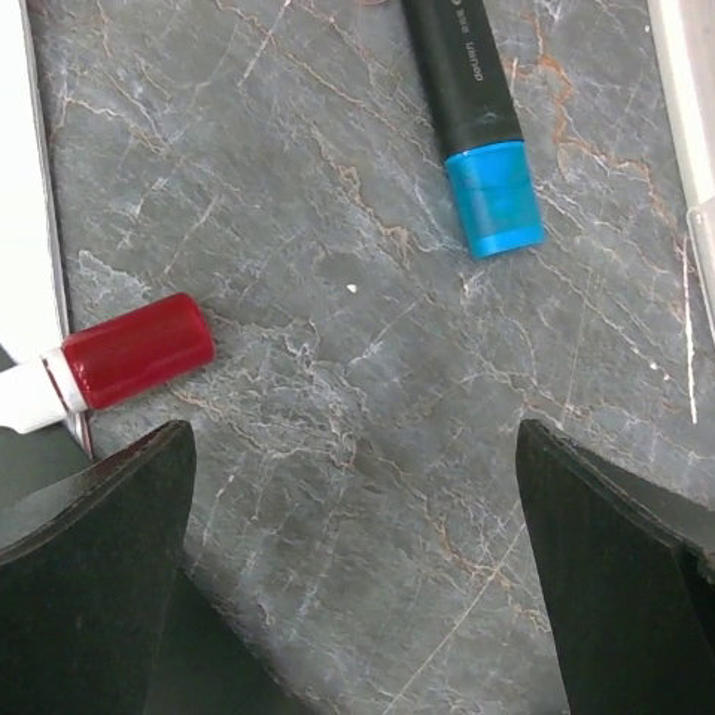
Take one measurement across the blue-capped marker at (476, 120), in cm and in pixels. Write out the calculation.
True size: about 2.4 cm
Edges: (437, 131), (514, 110)
Apparent size = sqrt((514 - 437)^2 + (131 - 110)^2) = 80 px
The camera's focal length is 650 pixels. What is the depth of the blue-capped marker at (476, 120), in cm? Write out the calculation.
Depth = focal length * true size / apparent size = 650 * 2.4 / 80 = 19.5 cm
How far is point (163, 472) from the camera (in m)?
0.123
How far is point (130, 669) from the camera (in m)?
0.106
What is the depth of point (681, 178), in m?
0.234
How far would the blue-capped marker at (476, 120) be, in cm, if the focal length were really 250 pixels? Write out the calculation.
Depth = focal length * true size / apparent size = 250 * 2.4 / 80 = 7.5 cm
